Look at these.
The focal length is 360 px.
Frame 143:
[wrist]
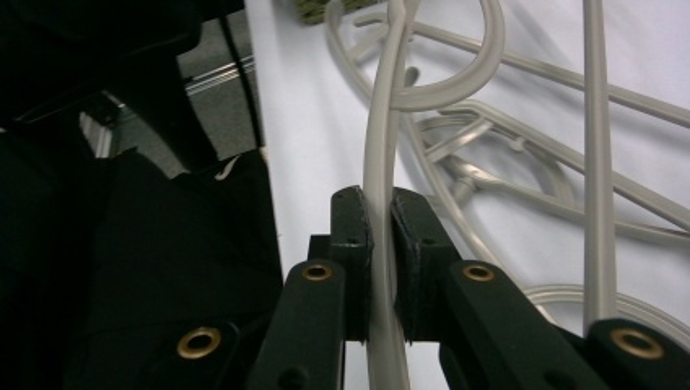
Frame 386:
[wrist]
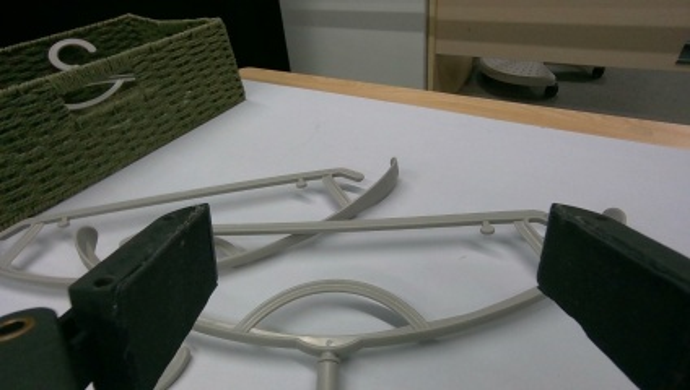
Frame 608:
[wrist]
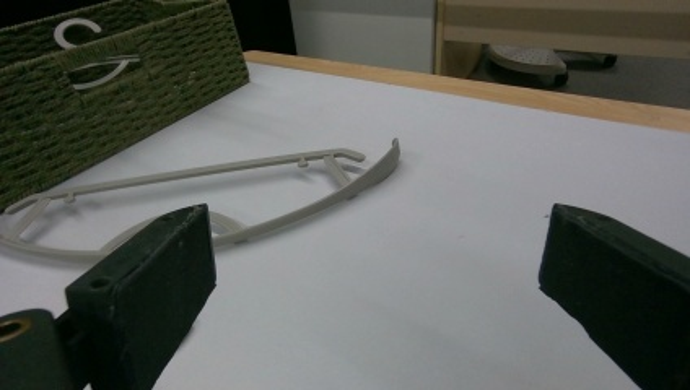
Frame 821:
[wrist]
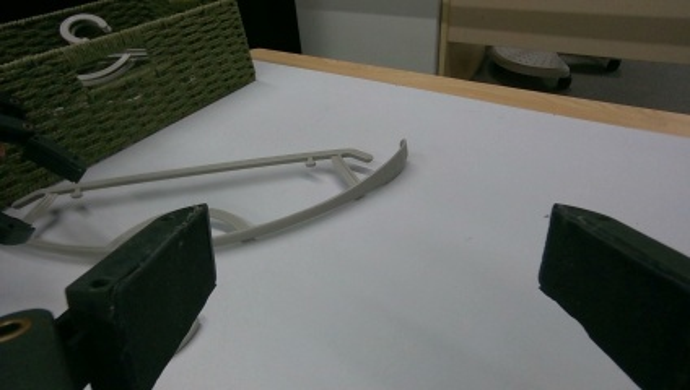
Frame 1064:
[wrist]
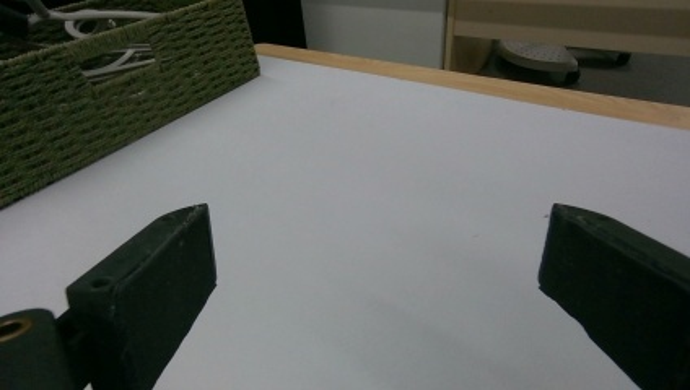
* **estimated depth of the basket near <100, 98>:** 39 centimeters.
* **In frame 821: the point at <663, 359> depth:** 6 centimeters.
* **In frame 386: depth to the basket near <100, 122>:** 40 centimeters.
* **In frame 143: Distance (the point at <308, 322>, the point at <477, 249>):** 19 centimeters.
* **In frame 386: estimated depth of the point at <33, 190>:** 37 centimeters.
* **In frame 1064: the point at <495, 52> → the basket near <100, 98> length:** 200 centimeters.
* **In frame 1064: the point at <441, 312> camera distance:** 22 centimeters.
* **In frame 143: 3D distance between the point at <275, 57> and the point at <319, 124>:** 11 centimeters.
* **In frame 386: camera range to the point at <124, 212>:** 36 centimeters.
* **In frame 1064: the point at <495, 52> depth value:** 192 centimeters.
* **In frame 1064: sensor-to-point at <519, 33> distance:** 129 centimeters.
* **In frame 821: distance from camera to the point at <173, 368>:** 21 centimeters.
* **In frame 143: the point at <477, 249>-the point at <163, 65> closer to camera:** The point at <477, 249>.
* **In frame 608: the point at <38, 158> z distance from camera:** 37 centimeters.
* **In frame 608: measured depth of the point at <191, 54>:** 47 centimeters.
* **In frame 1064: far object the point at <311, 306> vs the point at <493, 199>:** The point at <493, 199>.
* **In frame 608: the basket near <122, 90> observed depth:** 41 centimeters.
